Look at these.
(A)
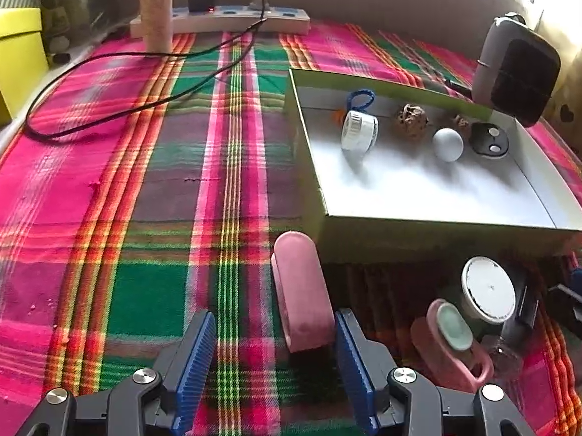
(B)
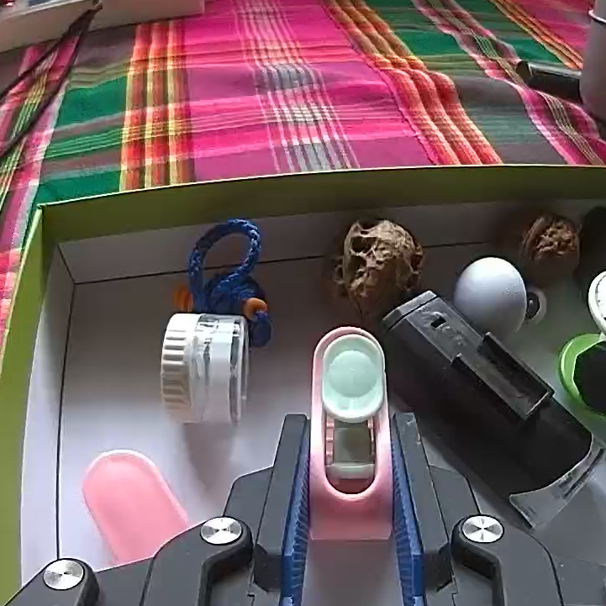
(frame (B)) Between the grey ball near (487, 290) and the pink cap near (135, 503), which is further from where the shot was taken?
The grey ball.
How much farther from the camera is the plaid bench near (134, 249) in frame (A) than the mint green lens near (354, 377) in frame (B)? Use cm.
2.8 cm.
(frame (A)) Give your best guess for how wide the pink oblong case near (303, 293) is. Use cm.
1.9 cm.
